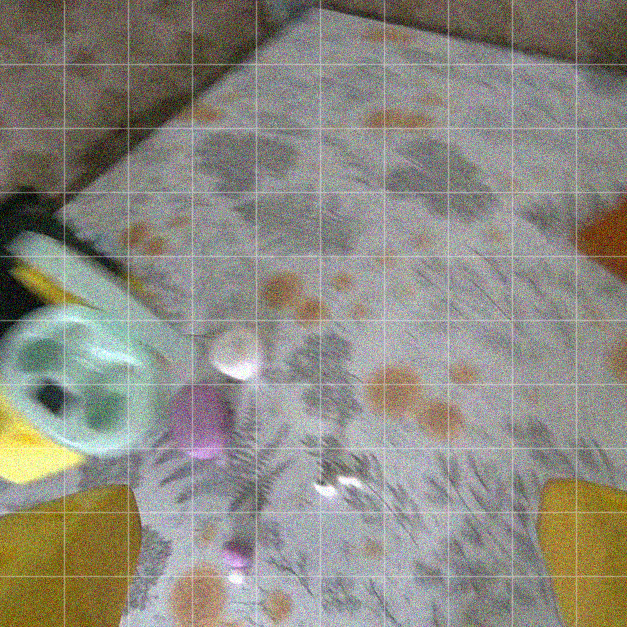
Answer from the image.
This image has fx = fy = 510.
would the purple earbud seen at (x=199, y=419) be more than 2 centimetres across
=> Yes.
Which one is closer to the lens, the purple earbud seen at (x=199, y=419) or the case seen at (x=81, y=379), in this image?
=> The case.
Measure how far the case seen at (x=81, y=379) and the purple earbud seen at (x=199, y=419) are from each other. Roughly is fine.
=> ~23 centimetres.
